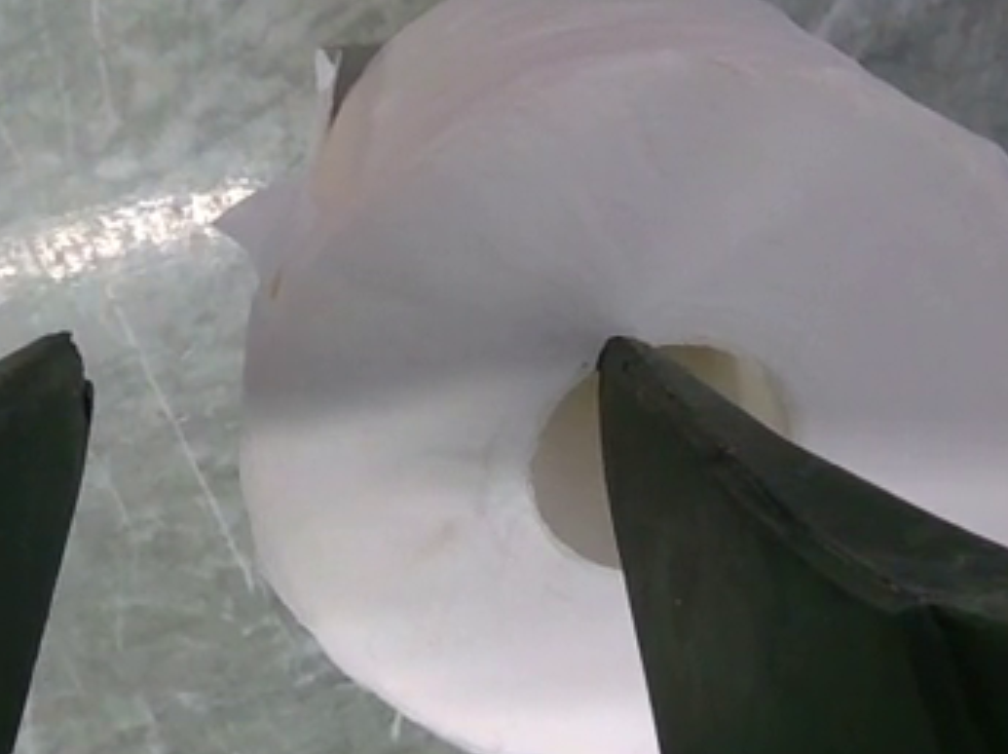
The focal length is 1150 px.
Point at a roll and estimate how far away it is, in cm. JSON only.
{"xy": [600, 150], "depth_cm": 13.6}
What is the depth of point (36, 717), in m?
0.31
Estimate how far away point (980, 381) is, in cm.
14.3
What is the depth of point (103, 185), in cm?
25.2
